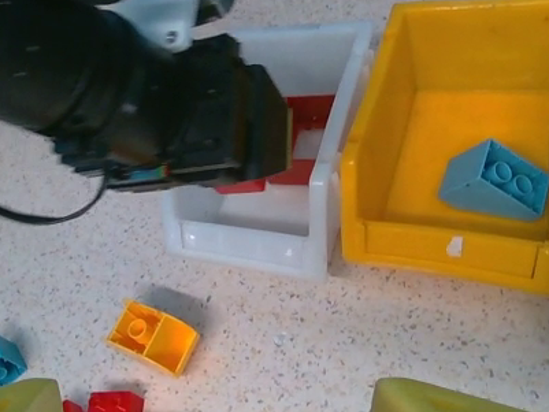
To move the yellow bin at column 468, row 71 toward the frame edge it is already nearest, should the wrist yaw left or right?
left
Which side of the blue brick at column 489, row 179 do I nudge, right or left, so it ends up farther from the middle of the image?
left
